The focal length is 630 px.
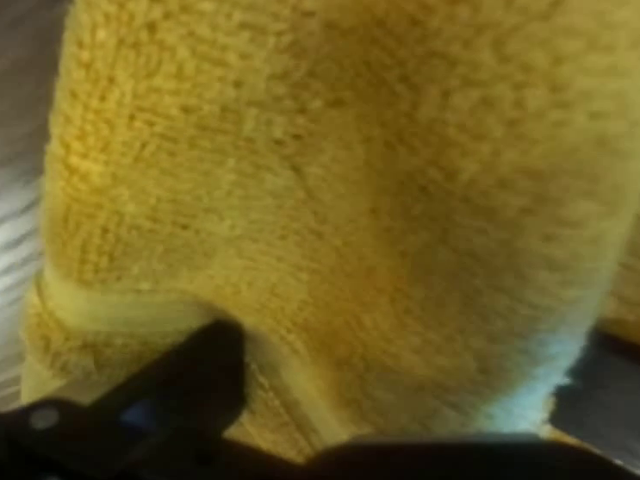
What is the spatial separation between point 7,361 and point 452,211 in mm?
113

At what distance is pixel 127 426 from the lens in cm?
9.6

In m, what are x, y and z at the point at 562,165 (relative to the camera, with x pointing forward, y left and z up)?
(0.108, -0.040, 0.012)

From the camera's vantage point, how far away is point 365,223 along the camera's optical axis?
11.8 cm

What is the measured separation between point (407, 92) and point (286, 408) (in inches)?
2.87

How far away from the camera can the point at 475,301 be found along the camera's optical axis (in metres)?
0.12

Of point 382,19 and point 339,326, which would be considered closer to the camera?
point 382,19

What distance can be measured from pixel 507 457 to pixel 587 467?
0.034 ft

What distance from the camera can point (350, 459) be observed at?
0.271ft

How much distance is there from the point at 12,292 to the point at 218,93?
7.2 cm

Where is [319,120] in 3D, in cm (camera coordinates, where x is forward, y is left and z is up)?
(11.1, 0.0, 2.1)

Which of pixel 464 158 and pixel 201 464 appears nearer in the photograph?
pixel 201 464

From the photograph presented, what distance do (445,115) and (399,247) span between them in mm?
26

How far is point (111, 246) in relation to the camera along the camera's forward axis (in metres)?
0.12

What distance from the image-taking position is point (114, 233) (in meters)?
0.12

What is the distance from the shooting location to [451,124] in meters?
0.11

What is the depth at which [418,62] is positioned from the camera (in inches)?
4.10

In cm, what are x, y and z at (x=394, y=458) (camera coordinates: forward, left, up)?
(8.9, -1.0, -3.0)

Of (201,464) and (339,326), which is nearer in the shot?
(201,464)

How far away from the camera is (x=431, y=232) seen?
0.379 feet
